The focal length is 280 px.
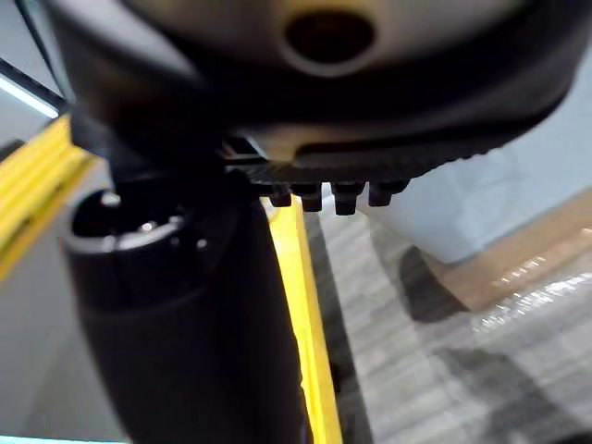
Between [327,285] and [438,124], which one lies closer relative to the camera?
[438,124]

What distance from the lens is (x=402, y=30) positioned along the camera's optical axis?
0.040 metres

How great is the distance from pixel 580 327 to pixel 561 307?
42mm

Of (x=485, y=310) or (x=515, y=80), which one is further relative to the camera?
(x=485, y=310)

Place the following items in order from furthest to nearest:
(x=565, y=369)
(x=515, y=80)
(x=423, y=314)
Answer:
(x=423, y=314)
(x=565, y=369)
(x=515, y=80)

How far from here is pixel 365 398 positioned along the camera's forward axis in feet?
2.138

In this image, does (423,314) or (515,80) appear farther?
(423,314)

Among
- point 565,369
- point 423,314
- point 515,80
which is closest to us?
point 515,80

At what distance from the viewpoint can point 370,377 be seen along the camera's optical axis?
2.176ft

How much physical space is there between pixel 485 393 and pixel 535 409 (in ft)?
0.248

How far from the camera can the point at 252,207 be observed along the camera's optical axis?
0.176ft

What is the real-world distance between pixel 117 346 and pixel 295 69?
51 mm

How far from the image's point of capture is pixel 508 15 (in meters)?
0.042

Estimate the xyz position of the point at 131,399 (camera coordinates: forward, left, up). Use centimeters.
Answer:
(4.8, 2.9, -3.0)

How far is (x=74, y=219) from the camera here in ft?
0.142

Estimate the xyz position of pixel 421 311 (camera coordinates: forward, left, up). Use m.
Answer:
(0.653, -0.278, -0.197)

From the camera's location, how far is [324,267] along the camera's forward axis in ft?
2.972

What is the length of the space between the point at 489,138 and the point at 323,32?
1.48 inches

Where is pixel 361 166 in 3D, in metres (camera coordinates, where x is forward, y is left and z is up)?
(0.056, -0.012, 0.012)

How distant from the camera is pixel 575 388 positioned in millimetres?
446

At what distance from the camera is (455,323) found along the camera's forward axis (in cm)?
60.0

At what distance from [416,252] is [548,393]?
35.5 centimetres

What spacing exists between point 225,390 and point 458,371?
0.659m
